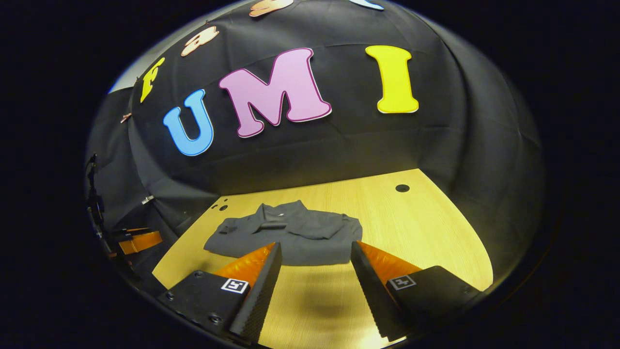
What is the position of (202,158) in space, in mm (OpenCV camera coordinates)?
(-522, -112, 615)

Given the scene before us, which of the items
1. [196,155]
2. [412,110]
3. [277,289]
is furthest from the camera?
[196,155]

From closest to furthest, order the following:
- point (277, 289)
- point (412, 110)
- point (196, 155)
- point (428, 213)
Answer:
point (277, 289) → point (428, 213) → point (412, 110) → point (196, 155)

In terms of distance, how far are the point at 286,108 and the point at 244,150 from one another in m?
0.263

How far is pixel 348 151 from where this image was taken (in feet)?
1.850

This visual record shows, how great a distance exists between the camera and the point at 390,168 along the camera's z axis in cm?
60.1

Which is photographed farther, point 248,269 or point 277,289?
point 277,289

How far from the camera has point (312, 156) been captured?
0.595 m

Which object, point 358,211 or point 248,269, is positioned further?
point 358,211

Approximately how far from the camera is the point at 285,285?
0.266 m

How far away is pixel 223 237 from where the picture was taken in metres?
0.474

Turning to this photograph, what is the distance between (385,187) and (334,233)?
296 millimetres

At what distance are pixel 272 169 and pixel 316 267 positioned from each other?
1.574ft

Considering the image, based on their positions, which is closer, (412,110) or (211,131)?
(412,110)

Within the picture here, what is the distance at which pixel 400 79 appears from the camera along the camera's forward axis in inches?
13.78

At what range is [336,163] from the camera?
60.8cm

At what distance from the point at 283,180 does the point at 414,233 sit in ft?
1.860

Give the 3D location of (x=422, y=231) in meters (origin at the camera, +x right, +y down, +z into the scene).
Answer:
(0.280, 0.151, 0.294)

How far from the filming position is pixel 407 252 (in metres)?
0.262

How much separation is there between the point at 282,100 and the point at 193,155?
20.65 inches

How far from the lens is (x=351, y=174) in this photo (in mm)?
641

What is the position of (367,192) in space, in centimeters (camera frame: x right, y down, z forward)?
(20.8, 5.8, 54.0)

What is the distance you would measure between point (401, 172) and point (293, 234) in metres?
0.522
